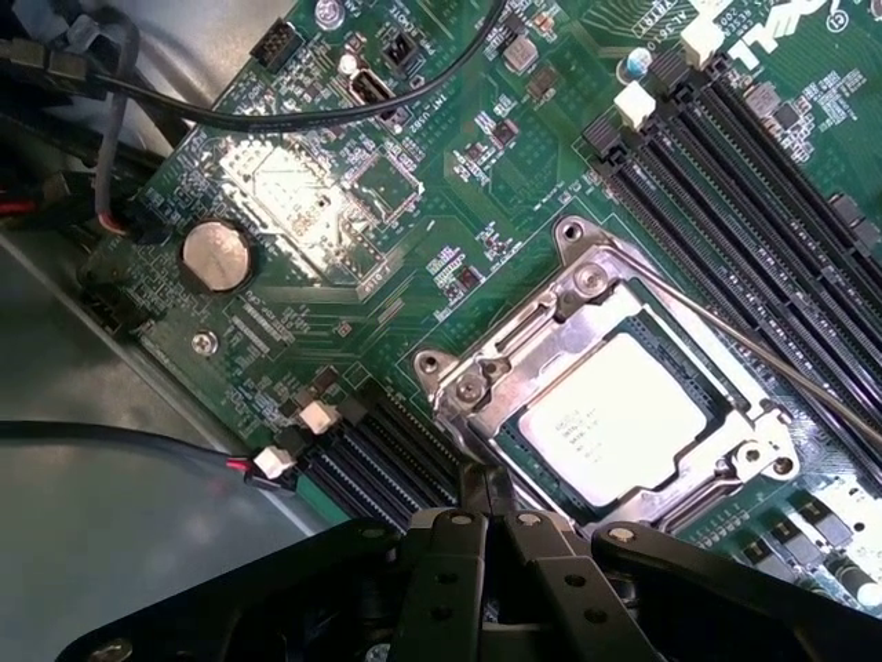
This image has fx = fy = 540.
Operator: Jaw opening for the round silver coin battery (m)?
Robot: 0.021 m, roughly.
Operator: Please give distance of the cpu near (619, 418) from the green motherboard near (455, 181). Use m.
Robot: Approximately 0.081 m.
